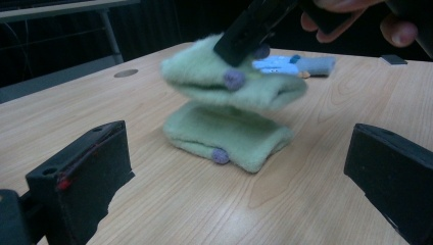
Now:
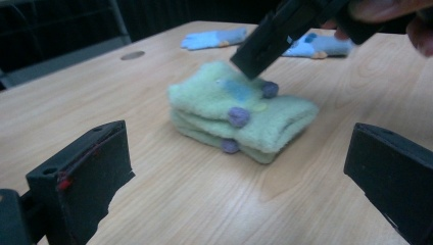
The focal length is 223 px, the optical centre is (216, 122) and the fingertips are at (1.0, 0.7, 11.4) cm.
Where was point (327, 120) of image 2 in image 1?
[310, 134]
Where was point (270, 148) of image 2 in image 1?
[259, 157]
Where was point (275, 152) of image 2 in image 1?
[262, 162]
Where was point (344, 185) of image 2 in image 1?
[326, 191]
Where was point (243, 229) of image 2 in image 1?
[233, 234]
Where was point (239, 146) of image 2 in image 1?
[229, 156]
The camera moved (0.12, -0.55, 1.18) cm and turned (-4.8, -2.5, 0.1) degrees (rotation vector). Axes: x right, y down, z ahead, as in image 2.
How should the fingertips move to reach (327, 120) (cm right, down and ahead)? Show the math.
In image 1: (310, 134)
Lens distortion: small
Corrected for the turn = (310, 134) rotated by (4.8, 2.5, -0.1) degrees = (322, 115)
Disparity in x = 322 − 327 = -5 px, too small to triangulate
Estimated depth ≈ 20.1 cm
Right of the camera = (x − centre x) × depth ÷ focal length = (327 − 216) × 20.1 ÷ 223 = 10.0 cm
Down from the camera = (y − centre y) × depth ÷ focal length = (120 − 122) × 20.1 ÷ 223 = -0.2 cm
Offset = (right, down, depth) − fingertips = (10.0, -0.2, 20.1) − (1.0, 0.7, 11.4) = (9.0, -0.9, 8.7) cm
Between the fingers? no
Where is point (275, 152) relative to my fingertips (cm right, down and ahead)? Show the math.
In image 1: (262, 162)
Lens distortion: small
Corrected for the turn = (262, 162) rotated by (4.8, 2.5, -0.1) degrees = (272, 143)
Disparity in y = 143 − 152 = -9 px, too small to triangulate
Estimated depth ≈ 16.0 cm
Right of the camera = (x − centre x) × depth ÷ focal length = (275 − 216) × 16.0 ÷ 223 = 4.2 cm
Down from the camera = (y − centre y) × depth ÷ focal length = (152 − 122) × 16.0 ÷ 223 = 2.2 cm
Offset = (right, down, depth) − fingertips = (4.2, 2.2, 16.0) − (1.0, 0.7, 11.4) = (3.2, 1.5, 4.6) cm
Between the fingers? no
